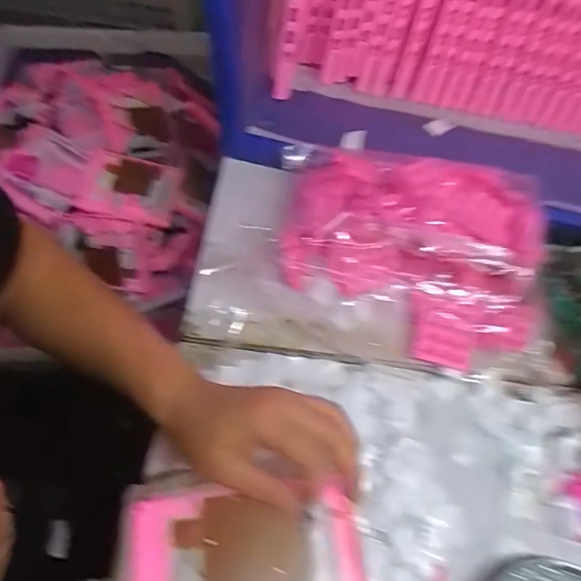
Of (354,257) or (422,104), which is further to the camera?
(422,104)

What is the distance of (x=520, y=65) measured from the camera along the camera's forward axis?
53.1cm

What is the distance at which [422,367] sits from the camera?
0.435m

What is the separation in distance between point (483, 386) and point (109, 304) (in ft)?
1.155

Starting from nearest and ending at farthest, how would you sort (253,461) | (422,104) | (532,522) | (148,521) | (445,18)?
(253,461), (148,521), (532,522), (445,18), (422,104)

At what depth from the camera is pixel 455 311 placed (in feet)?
1.369

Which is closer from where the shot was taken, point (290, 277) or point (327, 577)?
point (327, 577)

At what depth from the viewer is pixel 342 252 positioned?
0.419m

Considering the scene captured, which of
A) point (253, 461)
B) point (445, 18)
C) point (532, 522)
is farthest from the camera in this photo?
point (445, 18)

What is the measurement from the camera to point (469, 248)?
1.311ft

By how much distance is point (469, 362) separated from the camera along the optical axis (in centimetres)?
43.0

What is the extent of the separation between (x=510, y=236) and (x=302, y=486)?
30.5 centimetres

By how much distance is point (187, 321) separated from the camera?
44.4 cm

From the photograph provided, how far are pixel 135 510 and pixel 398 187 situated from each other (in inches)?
14.40

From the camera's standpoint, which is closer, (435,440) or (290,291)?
(435,440)

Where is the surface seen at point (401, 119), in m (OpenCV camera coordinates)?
(0.142, -0.219, 0.586)

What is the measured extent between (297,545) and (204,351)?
0.192m

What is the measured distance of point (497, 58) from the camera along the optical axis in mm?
533

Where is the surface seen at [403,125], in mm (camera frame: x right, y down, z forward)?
(143, -210, 581)

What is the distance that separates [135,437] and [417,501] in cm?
27.5

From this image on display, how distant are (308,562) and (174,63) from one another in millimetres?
1145

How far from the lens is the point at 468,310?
1.359 ft

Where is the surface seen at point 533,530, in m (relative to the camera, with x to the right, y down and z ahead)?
(0.203, 0.200, 0.381)
